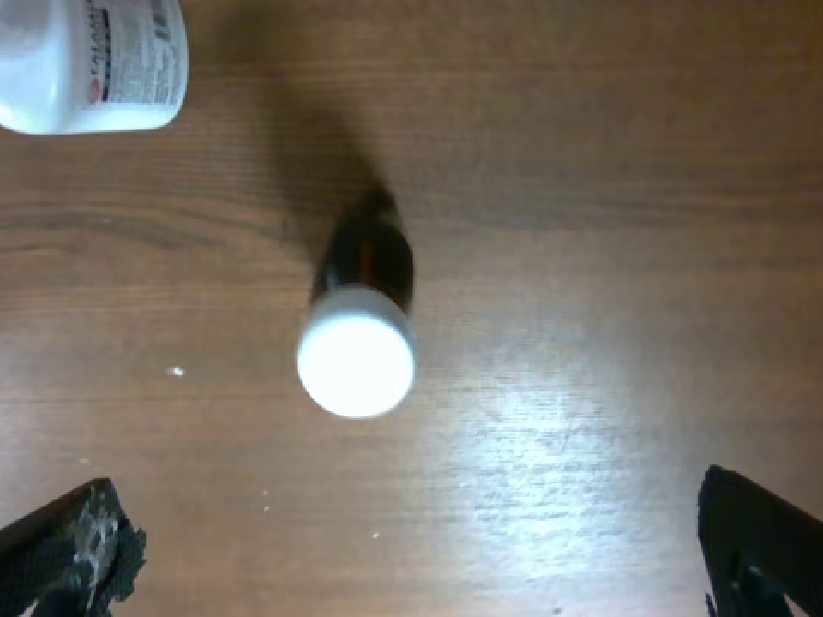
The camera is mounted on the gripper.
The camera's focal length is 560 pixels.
[INFO] the white cap - width: 3 cm
[INFO] the white cap z distance from camera: 14 cm
